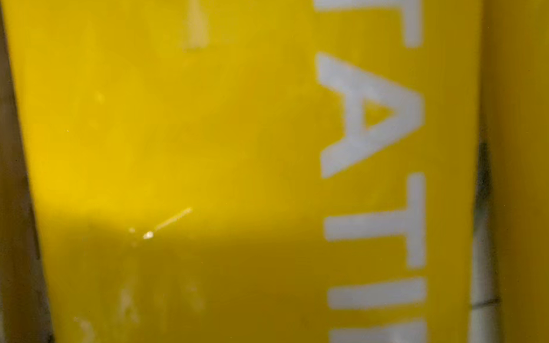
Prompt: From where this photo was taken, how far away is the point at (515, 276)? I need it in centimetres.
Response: 8.3 cm

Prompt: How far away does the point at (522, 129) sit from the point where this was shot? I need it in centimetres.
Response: 7.8 cm

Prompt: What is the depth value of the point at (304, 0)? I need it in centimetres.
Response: 6.2 cm

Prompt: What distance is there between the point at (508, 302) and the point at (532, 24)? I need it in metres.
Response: 0.052 m

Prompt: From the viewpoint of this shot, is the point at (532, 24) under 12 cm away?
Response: yep

